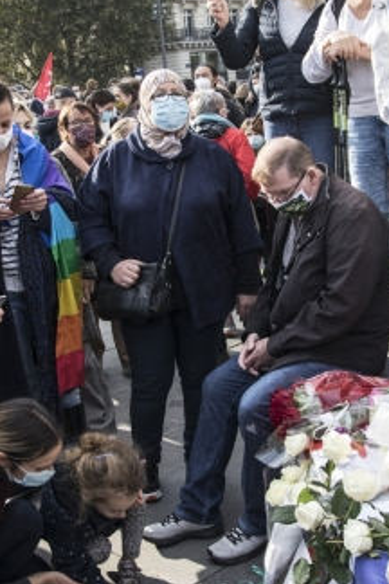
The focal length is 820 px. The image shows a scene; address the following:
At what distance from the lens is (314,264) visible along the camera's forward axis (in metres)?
3.23

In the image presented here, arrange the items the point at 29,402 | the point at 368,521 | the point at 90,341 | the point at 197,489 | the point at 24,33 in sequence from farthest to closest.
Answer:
the point at 24,33
the point at 90,341
the point at 197,489
the point at 29,402
the point at 368,521

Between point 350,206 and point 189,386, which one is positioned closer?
point 350,206

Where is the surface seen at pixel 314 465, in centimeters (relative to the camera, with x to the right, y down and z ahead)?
(37, 54, 253)

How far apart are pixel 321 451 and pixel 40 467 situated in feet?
3.01

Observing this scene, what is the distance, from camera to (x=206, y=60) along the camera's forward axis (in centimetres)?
5809

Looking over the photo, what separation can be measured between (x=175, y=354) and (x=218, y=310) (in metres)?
0.30

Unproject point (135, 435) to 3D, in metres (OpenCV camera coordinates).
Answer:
(-0.27, 0.66, 3.76)

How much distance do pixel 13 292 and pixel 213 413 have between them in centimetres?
111

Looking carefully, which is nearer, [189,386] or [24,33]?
[189,386]

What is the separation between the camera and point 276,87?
4.88 m

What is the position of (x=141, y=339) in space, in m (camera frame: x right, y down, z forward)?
(-0.24, 0.21, 3.62)

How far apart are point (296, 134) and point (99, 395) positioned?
1.98 meters

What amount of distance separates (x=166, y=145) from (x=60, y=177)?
0.63m

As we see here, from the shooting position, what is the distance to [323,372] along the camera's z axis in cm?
312

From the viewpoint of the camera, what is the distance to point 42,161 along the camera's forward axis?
12.7 feet

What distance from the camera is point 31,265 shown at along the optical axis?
147 inches

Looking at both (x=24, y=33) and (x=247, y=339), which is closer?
(x=247, y=339)

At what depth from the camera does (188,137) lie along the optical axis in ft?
11.8

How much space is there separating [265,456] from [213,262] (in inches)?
40.4

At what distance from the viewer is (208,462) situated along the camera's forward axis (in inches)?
133

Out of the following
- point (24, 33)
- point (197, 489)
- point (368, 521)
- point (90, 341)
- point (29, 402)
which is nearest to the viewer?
point (368, 521)

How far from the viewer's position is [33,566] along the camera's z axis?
3.05 meters
